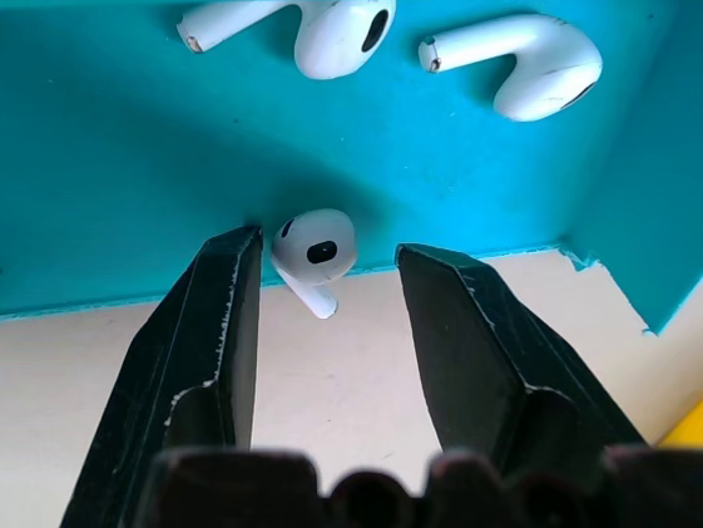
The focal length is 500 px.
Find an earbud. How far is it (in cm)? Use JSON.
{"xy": [559, 63], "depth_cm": 8.0}
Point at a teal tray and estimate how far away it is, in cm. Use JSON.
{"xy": [78, 151], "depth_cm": 8.3}
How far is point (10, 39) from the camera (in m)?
0.07
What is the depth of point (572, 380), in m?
0.06
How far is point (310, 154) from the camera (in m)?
0.09
